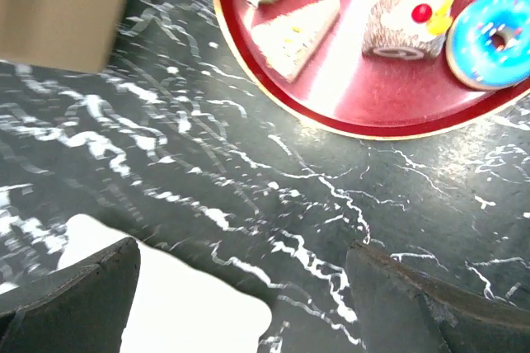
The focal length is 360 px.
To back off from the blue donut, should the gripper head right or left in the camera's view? left
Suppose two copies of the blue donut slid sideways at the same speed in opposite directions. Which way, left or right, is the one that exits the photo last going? left
